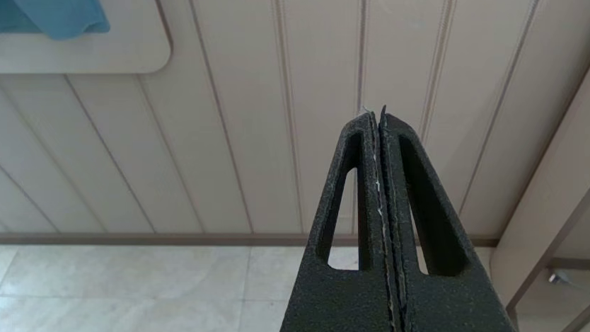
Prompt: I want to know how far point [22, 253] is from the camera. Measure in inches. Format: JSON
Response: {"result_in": 49.1}

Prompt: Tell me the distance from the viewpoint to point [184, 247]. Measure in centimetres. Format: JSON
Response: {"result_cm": 120.0}

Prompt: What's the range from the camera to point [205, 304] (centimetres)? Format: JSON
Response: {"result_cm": 110.7}

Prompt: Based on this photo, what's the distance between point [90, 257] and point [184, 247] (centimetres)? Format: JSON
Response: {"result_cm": 23.0}

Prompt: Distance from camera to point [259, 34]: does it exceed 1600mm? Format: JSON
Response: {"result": false}

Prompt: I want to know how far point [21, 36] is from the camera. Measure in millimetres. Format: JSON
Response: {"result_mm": 718}

